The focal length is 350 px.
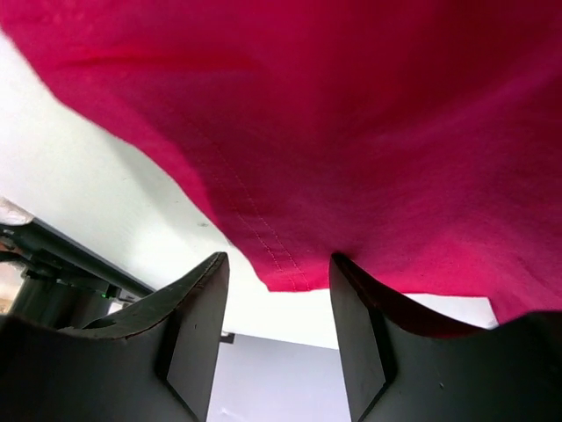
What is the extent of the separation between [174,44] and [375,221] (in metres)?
0.080

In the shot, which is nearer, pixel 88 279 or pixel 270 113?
pixel 270 113

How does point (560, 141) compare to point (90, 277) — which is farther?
point (90, 277)

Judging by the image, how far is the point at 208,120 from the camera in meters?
0.082

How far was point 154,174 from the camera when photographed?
0.108 meters

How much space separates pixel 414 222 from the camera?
11.1 centimetres

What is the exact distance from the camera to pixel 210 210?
0.406 ft

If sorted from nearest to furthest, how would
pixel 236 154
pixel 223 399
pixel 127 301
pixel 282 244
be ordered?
1. pixel 236 154
2. pixel 282 244
3. pixel 127 301
4. pixel 223 399

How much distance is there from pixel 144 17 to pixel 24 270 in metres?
0.248

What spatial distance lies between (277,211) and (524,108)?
0.241 feet

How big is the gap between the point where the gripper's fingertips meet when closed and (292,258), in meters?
0.008

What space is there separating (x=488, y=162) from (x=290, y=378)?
0.483 metres

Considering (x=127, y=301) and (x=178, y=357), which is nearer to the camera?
(x=178, y=357)

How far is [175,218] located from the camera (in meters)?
0.138

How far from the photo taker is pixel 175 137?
9.0 centimetres

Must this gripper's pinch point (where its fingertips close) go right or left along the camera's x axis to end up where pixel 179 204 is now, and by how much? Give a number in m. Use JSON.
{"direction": "left", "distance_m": 0.035}

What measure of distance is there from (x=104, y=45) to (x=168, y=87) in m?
0.014

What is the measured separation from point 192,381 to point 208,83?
2.95 inches

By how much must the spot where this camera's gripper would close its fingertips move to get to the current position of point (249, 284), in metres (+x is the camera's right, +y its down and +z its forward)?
(-0.017, 0.025, 0.063)

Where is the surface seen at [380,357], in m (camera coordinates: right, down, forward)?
(0.021, 0.031, 0.072)

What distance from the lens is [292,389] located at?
1.597 feet

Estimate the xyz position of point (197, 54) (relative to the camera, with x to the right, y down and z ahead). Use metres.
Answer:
(-0.015, -0.030, 0.066)

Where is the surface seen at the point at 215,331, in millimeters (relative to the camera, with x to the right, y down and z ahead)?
(-22, 43, 121)

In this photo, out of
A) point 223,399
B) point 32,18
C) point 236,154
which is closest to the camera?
point 32,18

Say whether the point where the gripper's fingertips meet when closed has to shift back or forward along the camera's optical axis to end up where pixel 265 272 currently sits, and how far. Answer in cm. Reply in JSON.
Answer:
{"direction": "forward", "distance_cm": 2.4}

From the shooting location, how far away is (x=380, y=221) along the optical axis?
11.3cm

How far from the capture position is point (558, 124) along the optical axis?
6.6cm
